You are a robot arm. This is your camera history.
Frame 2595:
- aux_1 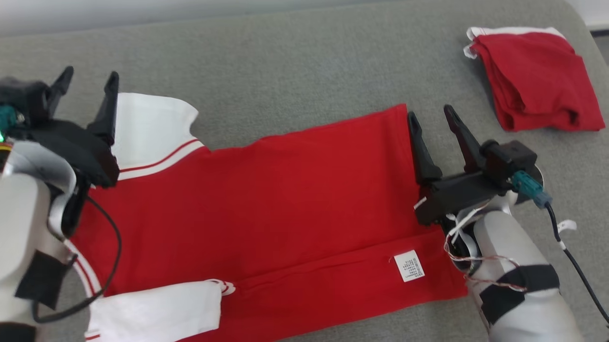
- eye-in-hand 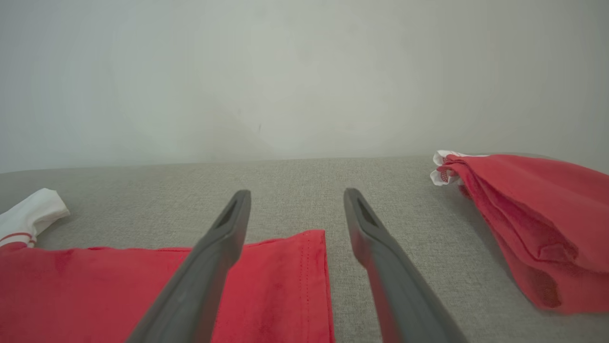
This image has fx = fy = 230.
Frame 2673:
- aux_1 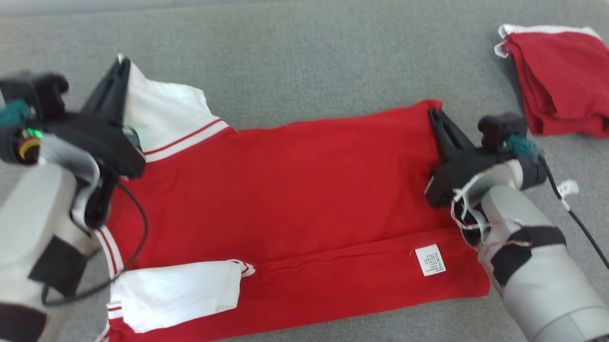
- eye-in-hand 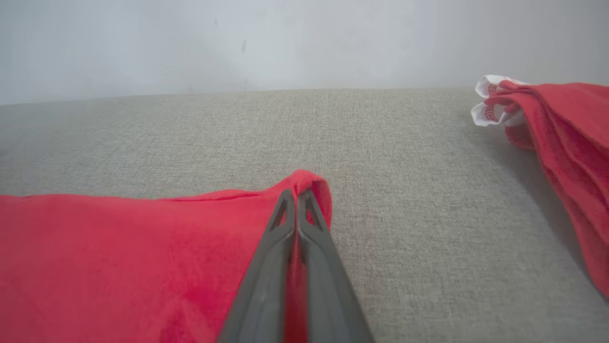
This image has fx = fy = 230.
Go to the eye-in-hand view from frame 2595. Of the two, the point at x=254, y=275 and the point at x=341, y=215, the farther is the point at x=341, y=215.
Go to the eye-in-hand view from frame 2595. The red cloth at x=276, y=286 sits 16.5 centimeters from the camera.
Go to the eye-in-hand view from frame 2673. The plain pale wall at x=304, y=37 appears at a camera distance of 35.5 centimeters.
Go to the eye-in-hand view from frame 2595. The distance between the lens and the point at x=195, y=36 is 39.4 centimeters.
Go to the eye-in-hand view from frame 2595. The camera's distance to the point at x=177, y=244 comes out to 20.7 centimeters.
